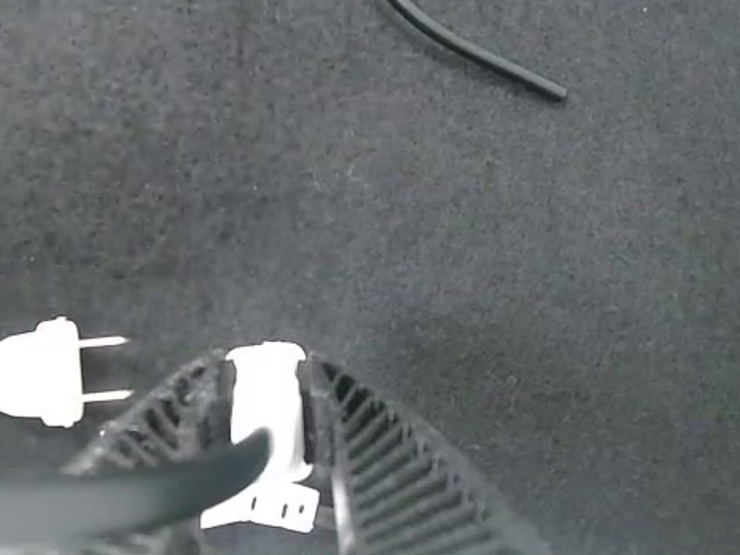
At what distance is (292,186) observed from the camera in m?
0.186

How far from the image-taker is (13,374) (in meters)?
0.166

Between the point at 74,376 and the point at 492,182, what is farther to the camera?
the point at 492,182

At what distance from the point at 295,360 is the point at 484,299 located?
6.9 cm

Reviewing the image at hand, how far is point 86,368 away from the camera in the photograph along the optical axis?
0.173 meters

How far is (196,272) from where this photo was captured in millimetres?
180

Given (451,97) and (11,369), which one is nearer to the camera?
(11,369)

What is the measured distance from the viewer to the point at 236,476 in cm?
9.8

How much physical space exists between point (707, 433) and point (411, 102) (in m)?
0.111

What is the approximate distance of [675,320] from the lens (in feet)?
0.620

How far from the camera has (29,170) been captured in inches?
7.07

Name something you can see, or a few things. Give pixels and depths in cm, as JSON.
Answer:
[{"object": "small white held plug", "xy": [266, 417], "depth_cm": 11.9}, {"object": "loose plug", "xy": [2, 379], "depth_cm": 16.6}]

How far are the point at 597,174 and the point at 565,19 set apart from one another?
0.044 m

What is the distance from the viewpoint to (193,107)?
0.613 ft

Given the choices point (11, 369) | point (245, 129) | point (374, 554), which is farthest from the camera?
point (245, 129)

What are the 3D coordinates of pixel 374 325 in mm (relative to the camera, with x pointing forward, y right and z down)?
(182, 1, 12)

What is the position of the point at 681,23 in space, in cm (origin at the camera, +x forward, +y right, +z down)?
(20.3, 8.4, -6.9)

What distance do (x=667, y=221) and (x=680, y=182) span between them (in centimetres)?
1.1
